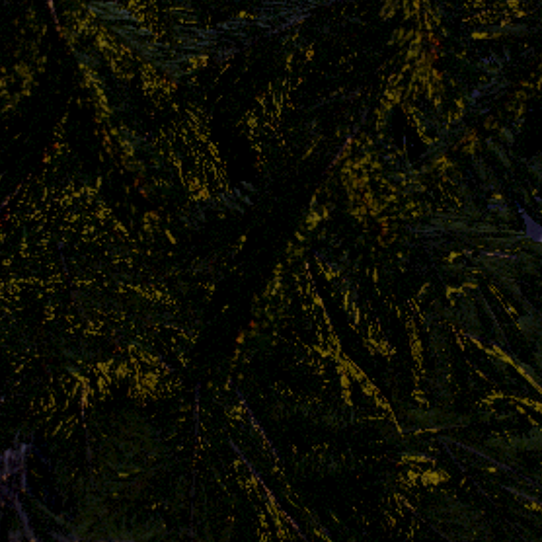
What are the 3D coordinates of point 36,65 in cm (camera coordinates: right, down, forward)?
(-28, -25, 77)

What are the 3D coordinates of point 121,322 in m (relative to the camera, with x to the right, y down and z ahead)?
(-0.25, 0.09, 1.08)

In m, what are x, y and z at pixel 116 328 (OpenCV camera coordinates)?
(-0.26, 0.10, 1.06)

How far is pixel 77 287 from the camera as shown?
3.67 ft

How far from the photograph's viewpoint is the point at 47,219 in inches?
47.7

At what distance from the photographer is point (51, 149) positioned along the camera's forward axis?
899 millimetres

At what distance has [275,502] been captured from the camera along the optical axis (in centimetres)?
98

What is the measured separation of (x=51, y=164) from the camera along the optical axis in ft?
2.91

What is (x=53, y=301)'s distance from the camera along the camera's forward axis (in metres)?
1.08

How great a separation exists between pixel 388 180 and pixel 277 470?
0.56 metres

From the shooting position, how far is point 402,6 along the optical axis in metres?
0.78

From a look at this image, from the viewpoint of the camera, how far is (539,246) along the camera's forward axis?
133 inches

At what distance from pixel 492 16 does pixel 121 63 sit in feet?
1.83

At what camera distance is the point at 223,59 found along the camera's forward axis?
918 millimetres
